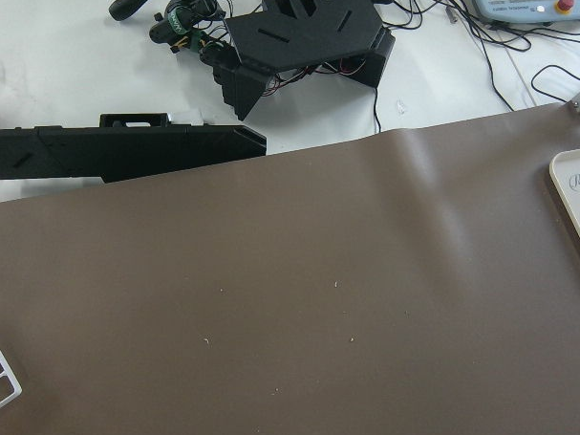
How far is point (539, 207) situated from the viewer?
64.7cm

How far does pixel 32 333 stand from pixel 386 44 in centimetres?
64.9

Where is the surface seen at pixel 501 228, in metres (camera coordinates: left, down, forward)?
(-0.299, 0.016, 0.629)

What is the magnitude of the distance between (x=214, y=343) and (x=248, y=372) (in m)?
0.053

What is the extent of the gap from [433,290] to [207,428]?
32.7 centimetres

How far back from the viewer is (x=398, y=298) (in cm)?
57.6

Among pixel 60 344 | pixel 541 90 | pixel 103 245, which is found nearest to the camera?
pixel 60 344

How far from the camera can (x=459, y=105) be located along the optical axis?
0.838m

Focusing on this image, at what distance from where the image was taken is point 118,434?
1.598ft

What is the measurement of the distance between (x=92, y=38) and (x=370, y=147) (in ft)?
1.802

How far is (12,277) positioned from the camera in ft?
1.766

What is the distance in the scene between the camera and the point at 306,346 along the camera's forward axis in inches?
21.35

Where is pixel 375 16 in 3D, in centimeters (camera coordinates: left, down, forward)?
(-13.9, -32.7, 72.7)

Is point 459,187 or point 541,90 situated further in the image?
point 541,90

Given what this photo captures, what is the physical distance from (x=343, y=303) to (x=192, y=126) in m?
0.303

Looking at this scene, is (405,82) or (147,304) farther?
(405,82)

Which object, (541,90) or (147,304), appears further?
(541,90)

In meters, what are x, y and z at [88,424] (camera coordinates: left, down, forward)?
(0.223, 0.229, 0.487)

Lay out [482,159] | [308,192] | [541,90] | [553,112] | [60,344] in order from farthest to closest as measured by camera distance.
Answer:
[541,90], [553,112], [482,159], [308,192], [60,344]

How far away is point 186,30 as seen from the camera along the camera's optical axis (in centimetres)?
74.5

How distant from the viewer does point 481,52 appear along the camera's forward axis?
89.5 cm

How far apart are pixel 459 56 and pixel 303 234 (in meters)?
0.549

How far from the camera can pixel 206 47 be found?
2.444ft
